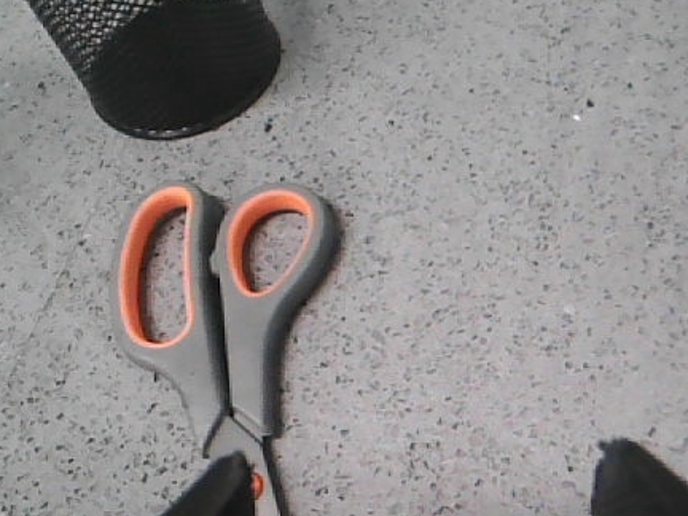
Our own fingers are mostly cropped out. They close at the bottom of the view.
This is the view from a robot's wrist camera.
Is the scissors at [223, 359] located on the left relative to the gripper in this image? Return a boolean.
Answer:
True
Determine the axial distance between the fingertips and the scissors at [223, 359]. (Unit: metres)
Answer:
0.131 metres.
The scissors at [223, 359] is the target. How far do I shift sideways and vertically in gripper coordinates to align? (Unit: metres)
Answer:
0.065 metres to the left and 0.037 metres down.
